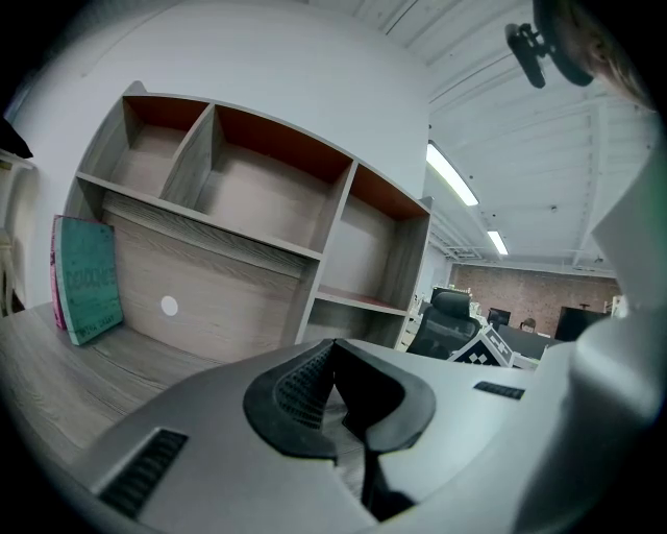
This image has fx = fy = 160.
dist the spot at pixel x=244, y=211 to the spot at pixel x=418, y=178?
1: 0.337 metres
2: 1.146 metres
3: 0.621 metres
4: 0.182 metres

3

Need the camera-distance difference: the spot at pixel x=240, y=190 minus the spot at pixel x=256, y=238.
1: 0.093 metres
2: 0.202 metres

1

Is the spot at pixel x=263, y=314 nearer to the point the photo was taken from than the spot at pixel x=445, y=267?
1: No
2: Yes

2

